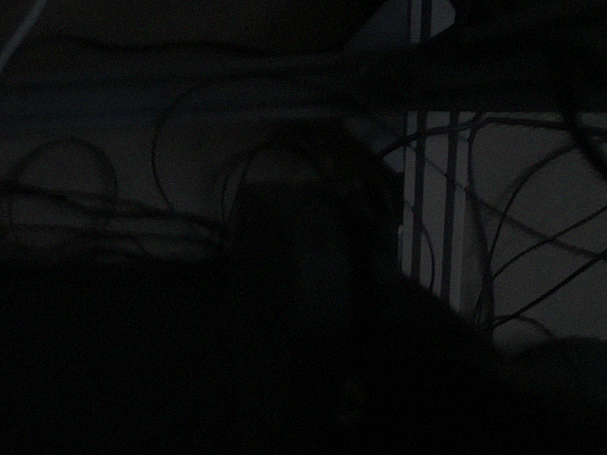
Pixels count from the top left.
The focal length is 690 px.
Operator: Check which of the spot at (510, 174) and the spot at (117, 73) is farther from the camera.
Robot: The spot at (510, 174).
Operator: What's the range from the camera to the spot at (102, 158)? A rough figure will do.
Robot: 761 mm.
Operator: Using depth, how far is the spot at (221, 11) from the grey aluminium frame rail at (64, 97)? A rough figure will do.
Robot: 190 mm.
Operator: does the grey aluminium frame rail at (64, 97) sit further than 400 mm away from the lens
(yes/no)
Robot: Yes.
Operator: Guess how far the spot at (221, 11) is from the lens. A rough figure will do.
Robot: 746 mm.
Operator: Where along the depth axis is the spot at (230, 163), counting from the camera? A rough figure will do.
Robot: 779 mm.
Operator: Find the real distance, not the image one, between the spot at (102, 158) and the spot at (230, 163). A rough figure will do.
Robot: 145 mm.
